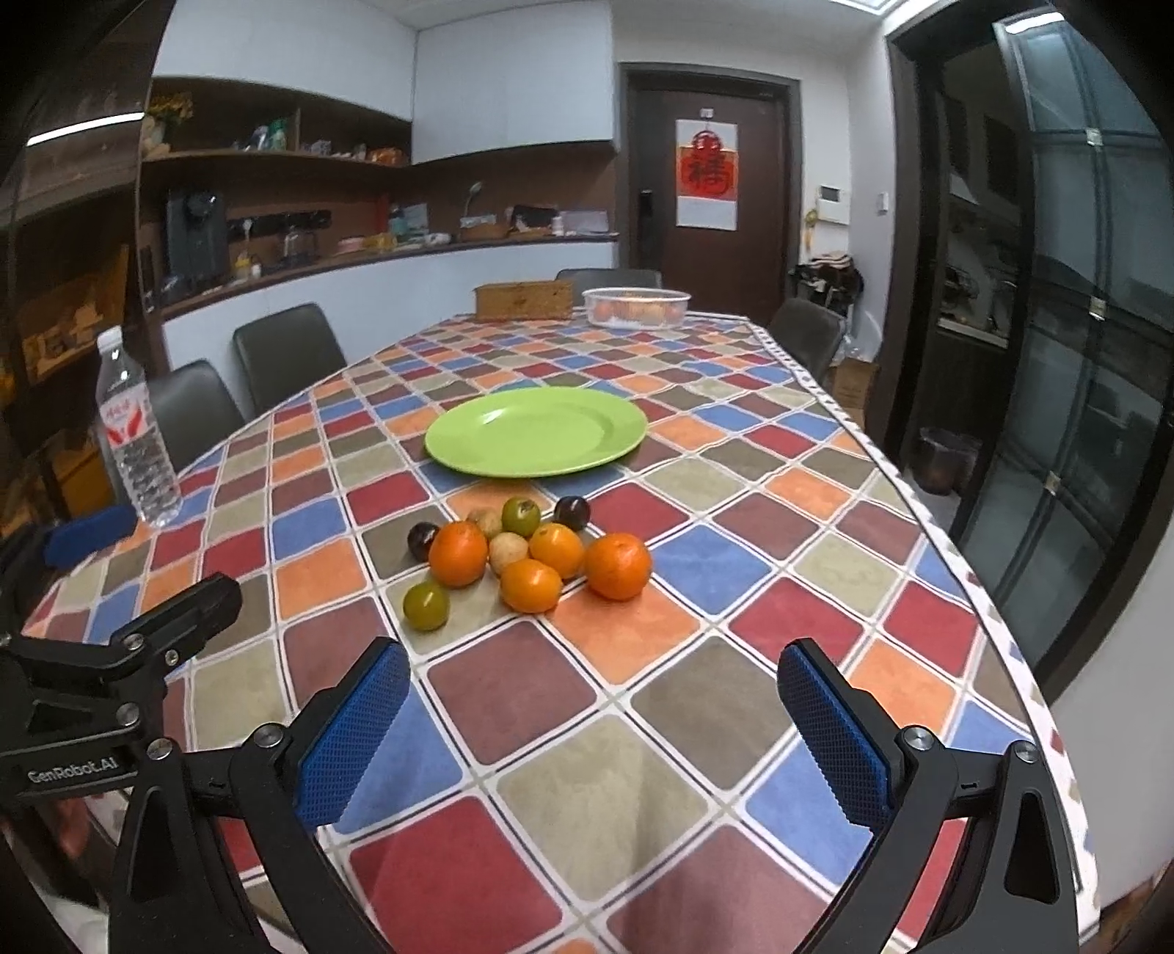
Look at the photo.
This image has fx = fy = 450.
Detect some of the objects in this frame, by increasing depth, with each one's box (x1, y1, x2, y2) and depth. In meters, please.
- green round fruit: [402, 580, 450, 632]; 0.230 m
- light brown round fruit: [489, 532, 528, 577]; 0.266 m
- dark purple round fruit: [407, 522, 439, 562]; 0.283 m
- light brown round fruit: [466, 508, 503, 542]; 0.294 m
- green round fruit: [501, 497, 541, 539]; 0.303 m
- dark purple round fruit: [553, 496, 591, 532]; 0.309 m
- green oval plate: [425, 386, 648, 478]; 0.457 m
- black chair: [768, 298, 847, 382]; 0.751 m
- clear plastic bowl: [584, 288, 691, 329]; 0.946 m
- black chair: [233, 303, 346, 415]; 0.998 m
- brown woven box: [475, 280, 573, 320]; 1.065 m
- black chair: [556, 269, 663, 307]; 1.364 m

